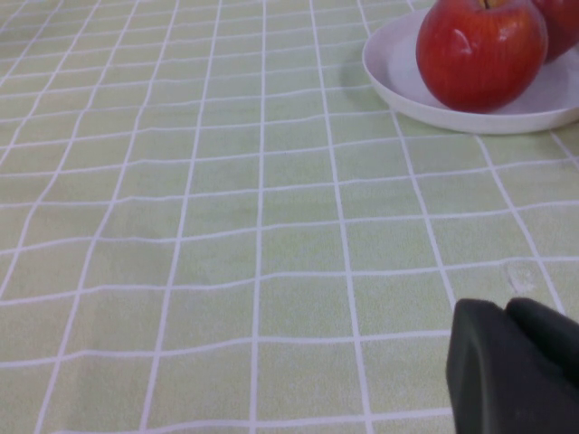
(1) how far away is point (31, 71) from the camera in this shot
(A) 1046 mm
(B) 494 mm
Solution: B
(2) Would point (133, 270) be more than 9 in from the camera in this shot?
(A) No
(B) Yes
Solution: B
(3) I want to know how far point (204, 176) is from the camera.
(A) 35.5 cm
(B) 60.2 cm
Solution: A
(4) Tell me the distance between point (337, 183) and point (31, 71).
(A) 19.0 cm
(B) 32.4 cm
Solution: B
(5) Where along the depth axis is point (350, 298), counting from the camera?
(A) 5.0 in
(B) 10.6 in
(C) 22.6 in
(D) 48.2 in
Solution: B
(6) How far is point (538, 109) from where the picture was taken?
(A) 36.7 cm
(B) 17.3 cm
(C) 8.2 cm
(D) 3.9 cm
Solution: A
